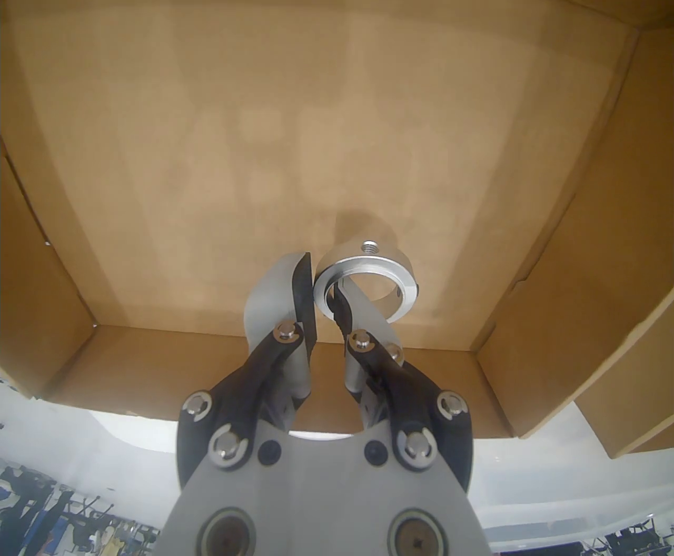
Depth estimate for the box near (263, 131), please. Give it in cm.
Somewhere near 11.5 centimetres.
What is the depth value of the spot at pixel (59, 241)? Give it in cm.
The spot at pixel (59, 241) sits about 14.8 centimetres away.
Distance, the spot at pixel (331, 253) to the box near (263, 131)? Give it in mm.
My estimate is 65 millimetres.
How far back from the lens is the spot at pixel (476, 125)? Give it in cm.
I'd say 11.0 centimetres.
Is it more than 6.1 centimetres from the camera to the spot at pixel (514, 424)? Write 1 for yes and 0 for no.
1
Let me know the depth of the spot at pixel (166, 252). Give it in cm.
About 15.2 centimetres.
